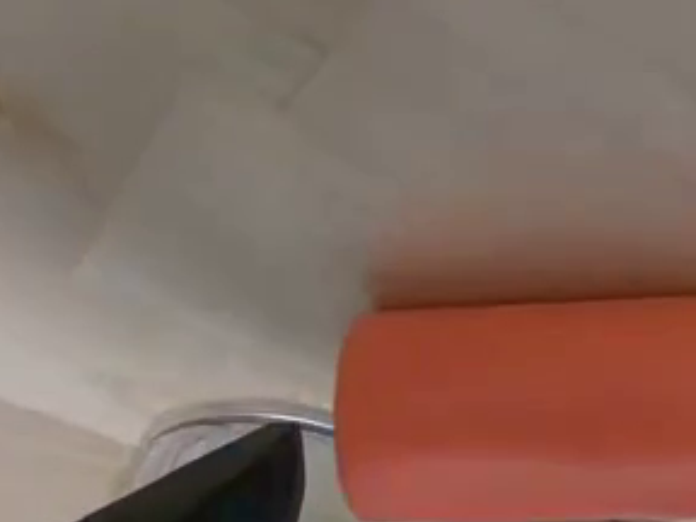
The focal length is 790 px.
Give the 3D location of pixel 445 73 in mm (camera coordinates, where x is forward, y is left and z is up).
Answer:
(86, -11, 20)

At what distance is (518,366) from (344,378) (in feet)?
0.073

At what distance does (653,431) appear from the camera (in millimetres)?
87

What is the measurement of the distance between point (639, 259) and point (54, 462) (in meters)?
0.133

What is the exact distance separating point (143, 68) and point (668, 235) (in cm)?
6.5

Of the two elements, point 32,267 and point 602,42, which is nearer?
point 602,42

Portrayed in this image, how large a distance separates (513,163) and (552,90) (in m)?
0.011

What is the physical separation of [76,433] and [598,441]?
11.3 cm

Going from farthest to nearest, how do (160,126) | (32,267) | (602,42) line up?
(32,267) → (160,126) → (602,42)

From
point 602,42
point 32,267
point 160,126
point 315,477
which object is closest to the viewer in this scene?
point 602,42

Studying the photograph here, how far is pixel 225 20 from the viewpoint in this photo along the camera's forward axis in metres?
0.087

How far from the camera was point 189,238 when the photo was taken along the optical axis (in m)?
0.114

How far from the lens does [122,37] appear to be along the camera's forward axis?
0.299 ft

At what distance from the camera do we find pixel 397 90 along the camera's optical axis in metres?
0.089

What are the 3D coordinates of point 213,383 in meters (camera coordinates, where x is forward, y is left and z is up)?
(0.142, 0.023, -0.021)

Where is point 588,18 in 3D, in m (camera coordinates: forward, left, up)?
(0.078, -0.024, 0.024)

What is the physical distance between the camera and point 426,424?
0.095m

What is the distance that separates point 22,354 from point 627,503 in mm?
104

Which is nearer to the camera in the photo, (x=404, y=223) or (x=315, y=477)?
(x=404, y=223)

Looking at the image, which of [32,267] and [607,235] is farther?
[32,267]

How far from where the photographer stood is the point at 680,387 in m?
0.087

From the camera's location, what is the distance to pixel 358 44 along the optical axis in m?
0.085

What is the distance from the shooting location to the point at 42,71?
9.7cm
